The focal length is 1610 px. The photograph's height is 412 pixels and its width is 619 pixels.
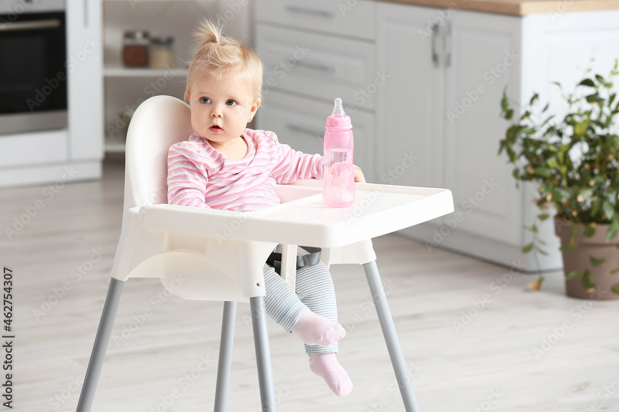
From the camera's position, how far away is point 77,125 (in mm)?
7088

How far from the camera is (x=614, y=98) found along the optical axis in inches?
177

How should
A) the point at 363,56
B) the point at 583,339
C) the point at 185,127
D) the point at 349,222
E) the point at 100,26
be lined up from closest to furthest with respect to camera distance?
the point at 349,222, the point at 185,127, the point at 583,339, the point at 363,56, the point at 100,26

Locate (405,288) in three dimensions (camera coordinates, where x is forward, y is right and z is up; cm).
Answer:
(479, 29, -24)

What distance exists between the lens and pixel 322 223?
6.97ft

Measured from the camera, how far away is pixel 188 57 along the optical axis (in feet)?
26.2

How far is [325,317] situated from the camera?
8.26 feet

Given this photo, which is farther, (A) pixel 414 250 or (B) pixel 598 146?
(A) pixel 414 250

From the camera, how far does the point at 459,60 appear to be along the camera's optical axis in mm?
5215

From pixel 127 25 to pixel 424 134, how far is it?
278cm

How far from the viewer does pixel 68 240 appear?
18.4 feet

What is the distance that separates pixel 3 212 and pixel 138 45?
158 cm

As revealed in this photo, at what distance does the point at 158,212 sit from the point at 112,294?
24 cm

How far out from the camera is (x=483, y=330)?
4174 mm

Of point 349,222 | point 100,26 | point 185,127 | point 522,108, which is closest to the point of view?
point 349,222

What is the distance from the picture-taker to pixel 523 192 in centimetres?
490

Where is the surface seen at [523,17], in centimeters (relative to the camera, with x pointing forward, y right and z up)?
(474, 63, 56)

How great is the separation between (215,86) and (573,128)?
7.06ft

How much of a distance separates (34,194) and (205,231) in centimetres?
455

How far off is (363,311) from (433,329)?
0.95 ft

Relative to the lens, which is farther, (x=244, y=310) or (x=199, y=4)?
(x=199, y=4)

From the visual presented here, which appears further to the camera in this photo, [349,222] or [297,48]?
[297,48]

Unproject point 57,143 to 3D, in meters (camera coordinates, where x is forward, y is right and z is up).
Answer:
(7.02, -1.10, 0.27)
